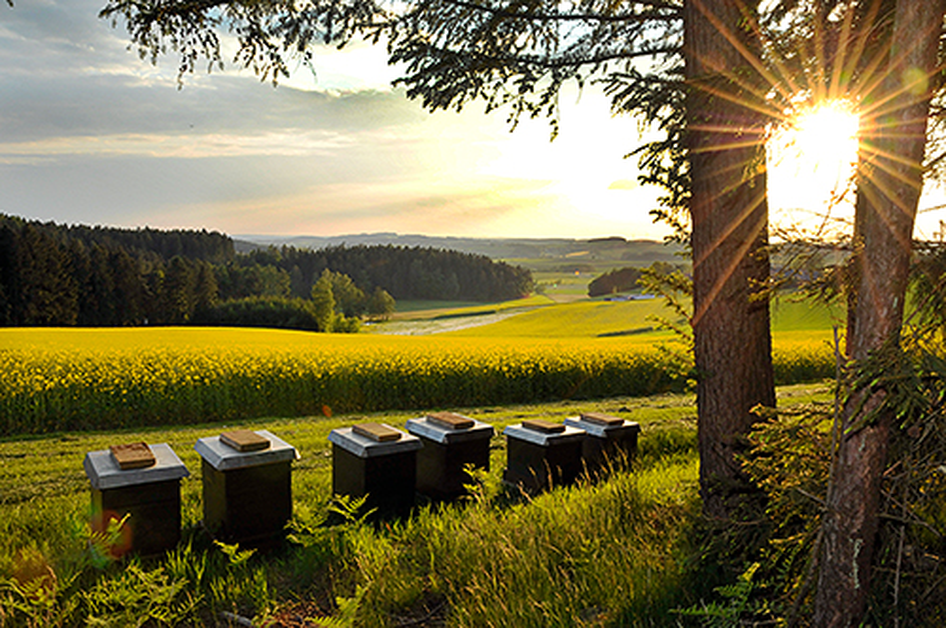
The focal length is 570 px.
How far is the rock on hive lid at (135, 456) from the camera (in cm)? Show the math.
Opposite edges: (112, 458), (153, 453)
Real size ≈ 29.0 cm
Size in the image = √((153 − 112)² + (458 − 453)²) = 41 px
Distance = focal length × real size / size in the image = 570 × 29.0 / 41 = 403.2 cm
